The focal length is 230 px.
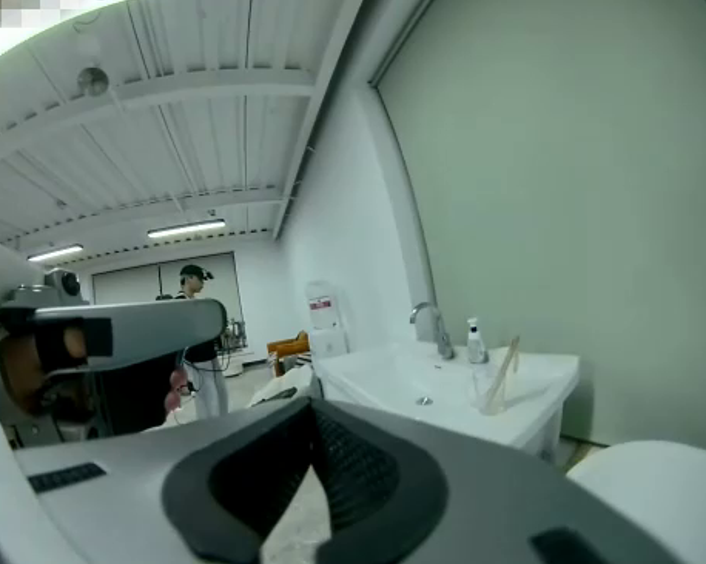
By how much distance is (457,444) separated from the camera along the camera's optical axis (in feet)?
0.210

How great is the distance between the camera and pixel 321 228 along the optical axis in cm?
233.5

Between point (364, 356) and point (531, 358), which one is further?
point (364, 356)

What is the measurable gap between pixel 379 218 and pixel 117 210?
11.463 feet

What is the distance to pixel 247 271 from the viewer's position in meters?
4.257

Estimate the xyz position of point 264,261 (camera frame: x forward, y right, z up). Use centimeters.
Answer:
(442.3, -176.2, 42.4)

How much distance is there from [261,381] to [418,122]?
3.586 m

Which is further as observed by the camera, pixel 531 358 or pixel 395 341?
pixel 395 341

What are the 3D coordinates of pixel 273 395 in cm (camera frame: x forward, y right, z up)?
(197.6, -72.9, -107.4)

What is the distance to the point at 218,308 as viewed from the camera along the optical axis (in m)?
0.113

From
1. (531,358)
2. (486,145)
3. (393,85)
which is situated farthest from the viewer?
(393,85)

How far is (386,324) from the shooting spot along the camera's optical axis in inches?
57.54

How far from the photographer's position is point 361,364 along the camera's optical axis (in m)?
1.125

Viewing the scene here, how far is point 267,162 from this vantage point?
2518mm

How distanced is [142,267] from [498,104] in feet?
17.690

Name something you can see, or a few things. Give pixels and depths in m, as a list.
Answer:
- cup (497, 390): 0.478 m

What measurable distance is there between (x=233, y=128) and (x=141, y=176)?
1274 millimetres

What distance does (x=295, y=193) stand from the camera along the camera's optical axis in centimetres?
312.4
